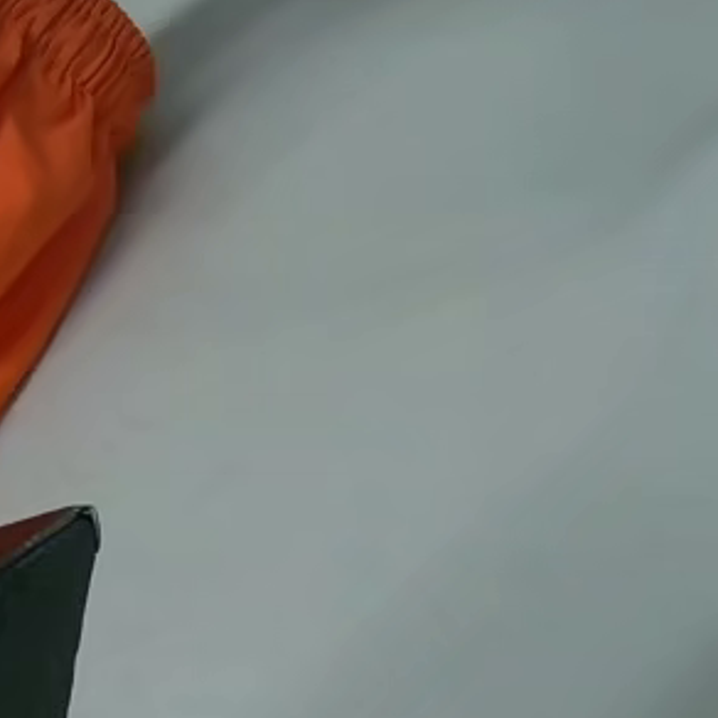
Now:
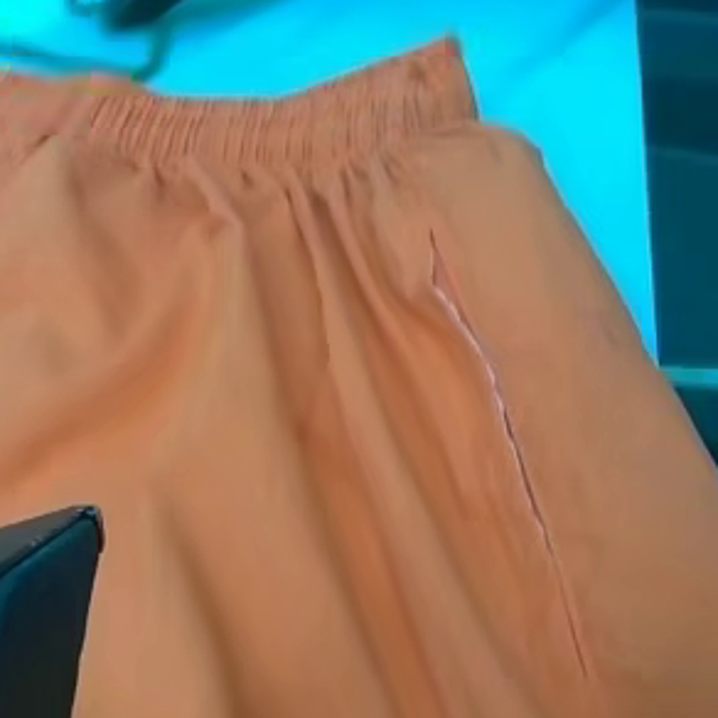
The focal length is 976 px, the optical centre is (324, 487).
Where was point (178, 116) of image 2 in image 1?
out of view
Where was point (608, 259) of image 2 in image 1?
out of view
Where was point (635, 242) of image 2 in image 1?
out of view
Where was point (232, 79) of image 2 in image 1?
out of view
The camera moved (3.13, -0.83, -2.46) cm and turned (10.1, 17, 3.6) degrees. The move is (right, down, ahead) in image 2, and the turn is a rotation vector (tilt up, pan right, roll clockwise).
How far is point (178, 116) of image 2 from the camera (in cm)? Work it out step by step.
Same point in image 1: out of view, so can't triangulate
Depth by eye ≈ 31.9 cm
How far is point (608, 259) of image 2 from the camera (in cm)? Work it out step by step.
Same point in image 1: out of view, so can't triangulate
Depth by eye ≈ 26.8 cm
